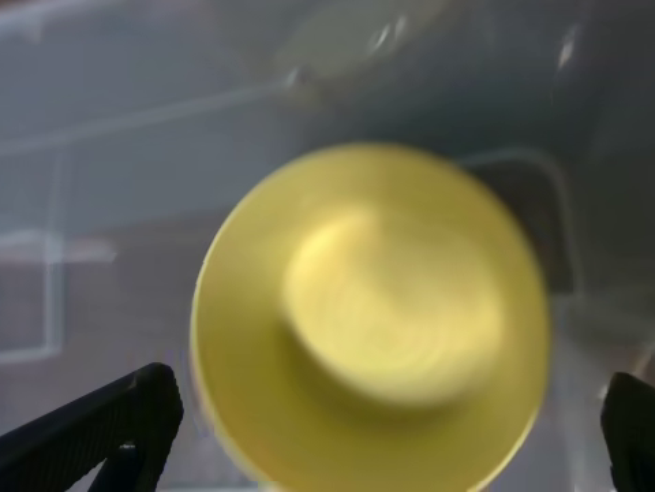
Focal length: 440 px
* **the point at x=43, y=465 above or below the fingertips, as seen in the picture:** below
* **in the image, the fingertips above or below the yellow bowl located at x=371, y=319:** below
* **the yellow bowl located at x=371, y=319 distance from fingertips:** 4in
